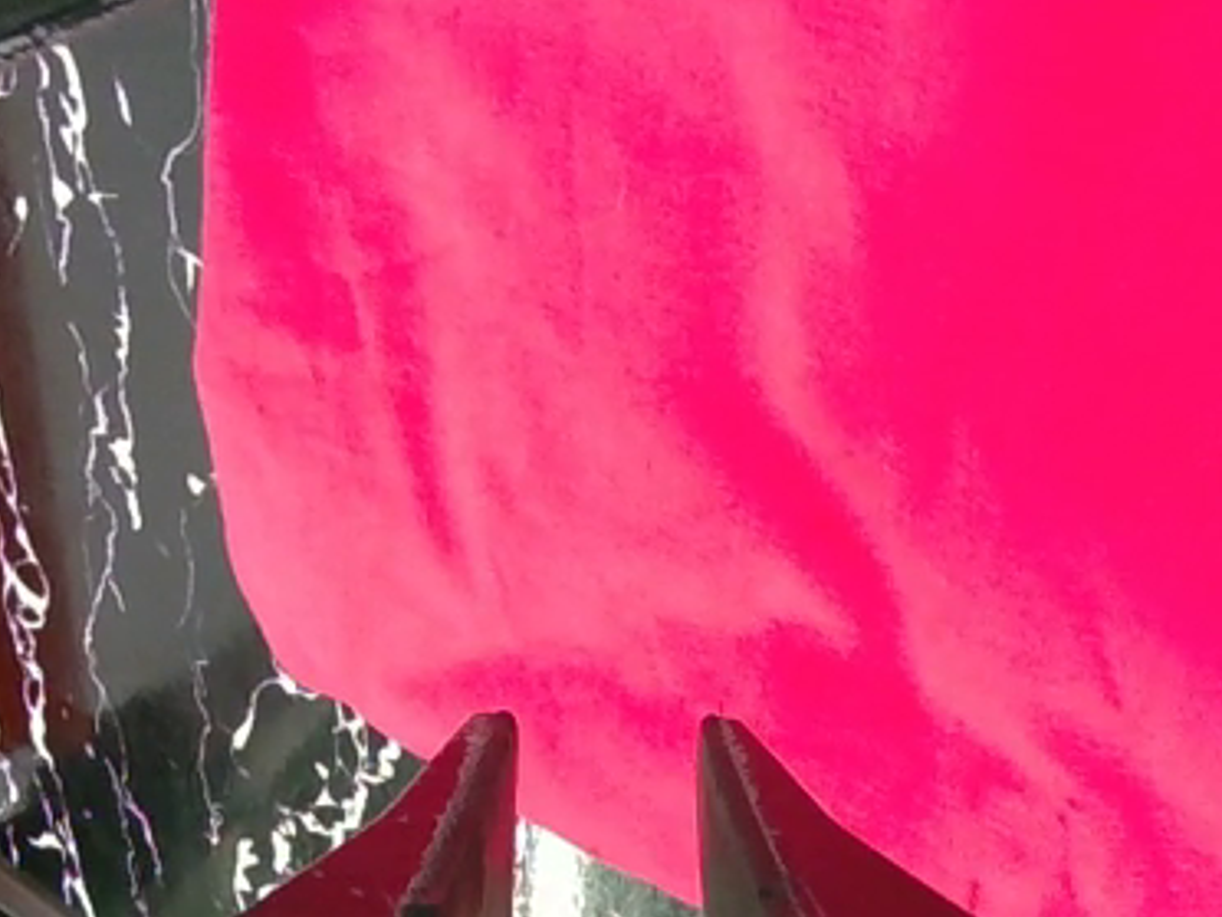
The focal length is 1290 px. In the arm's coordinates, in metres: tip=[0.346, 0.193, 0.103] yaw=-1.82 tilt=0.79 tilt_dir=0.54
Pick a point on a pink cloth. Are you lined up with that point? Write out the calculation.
Pink cloth: at (973, 284)
Where the gripper would land if lowered vertically: (869, 573)
Offset right in the picture ≈ 0.014 m
Offset up in the picture ≈ 0.046 m
Picture right, in the arm's axes = (cos(yaw), sin(yaw)) = (cos(-1.82), sin(-1.82)) = (-0.247, -0.969)
Picture up, in the arm's axes = (-sin(yaw), cos(yaw)) = (0.969, -0.247)
Move = offset right × picture right + offset up × picture up = 0.014 × (-0.247, -0.969) + 0.046 × (0.969, -0.247) = (0.041, -0.025) m
Goal = tip + move = (0.346, 0.193) + (0.041, -0.025) = (0.387, 0.168) m
Length of the move = √(0.041² + (-0.025)²) = 0.048 m
Lined up (within 0.02 m)? 0.048 ≥ 0.02, so no
